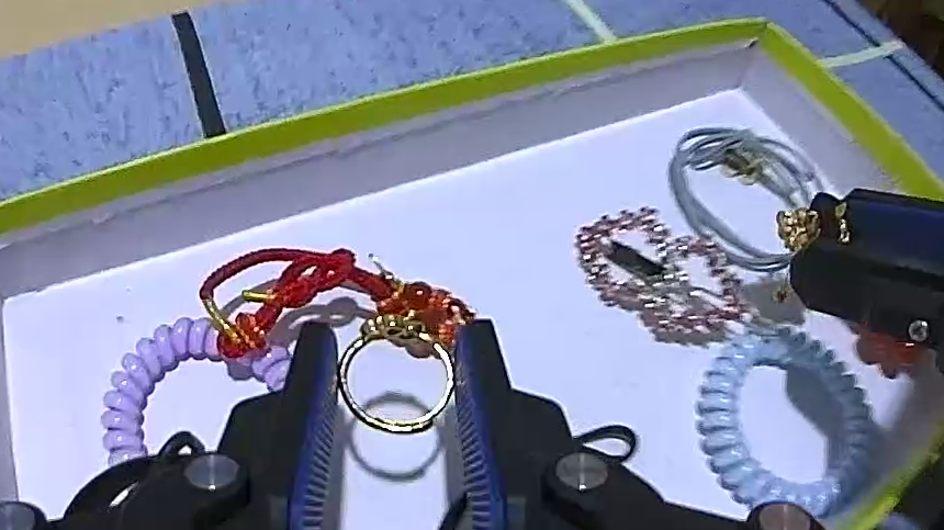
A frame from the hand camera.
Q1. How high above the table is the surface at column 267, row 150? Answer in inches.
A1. 1.0 inches

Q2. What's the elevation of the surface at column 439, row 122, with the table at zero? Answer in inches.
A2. 0.7 inches

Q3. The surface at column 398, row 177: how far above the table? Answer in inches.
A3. 0.0 inches

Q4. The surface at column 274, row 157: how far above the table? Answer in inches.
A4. 0.9 inches

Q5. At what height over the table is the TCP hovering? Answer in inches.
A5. 1.2 inches

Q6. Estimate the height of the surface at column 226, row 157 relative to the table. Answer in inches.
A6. 1.0 inches

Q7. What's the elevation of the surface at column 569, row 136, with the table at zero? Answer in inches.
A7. 0.0 inches

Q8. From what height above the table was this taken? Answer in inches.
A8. 5.9 inches

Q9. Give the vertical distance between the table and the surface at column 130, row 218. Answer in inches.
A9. 0.6 inches

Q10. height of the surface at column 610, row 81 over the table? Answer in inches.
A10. 0.7 inches

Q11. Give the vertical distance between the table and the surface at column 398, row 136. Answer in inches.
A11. 0.7 inches

